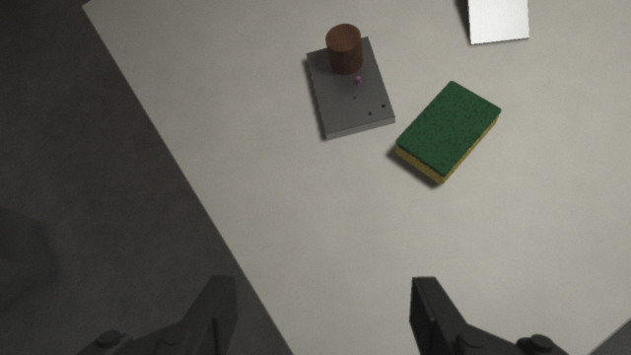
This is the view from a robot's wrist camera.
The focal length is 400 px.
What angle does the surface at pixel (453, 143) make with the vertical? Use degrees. 90
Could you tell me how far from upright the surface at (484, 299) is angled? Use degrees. 90
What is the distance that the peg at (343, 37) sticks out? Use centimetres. 4.5
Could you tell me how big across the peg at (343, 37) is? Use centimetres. 4.3
